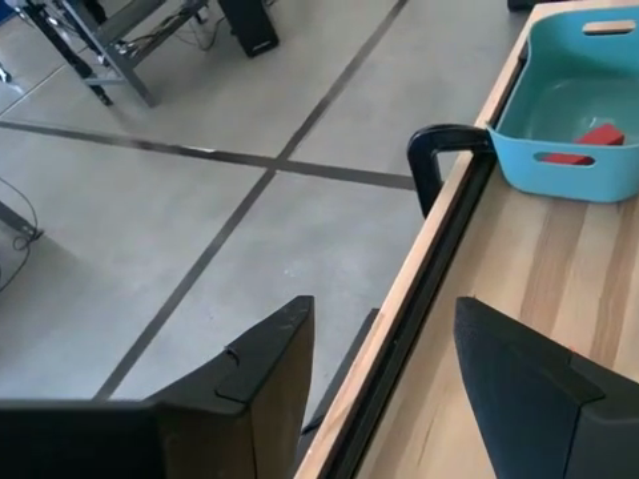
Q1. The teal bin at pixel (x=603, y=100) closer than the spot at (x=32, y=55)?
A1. yes

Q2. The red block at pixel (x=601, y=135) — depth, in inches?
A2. around 15.2 inches

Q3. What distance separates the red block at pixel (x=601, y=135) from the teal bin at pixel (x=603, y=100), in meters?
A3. around 0.074 meters

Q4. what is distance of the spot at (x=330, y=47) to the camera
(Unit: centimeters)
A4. around 272.1 centimeters

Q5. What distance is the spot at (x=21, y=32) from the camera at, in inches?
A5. around 204.6 inches

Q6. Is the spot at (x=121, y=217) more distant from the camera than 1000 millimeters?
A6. yes

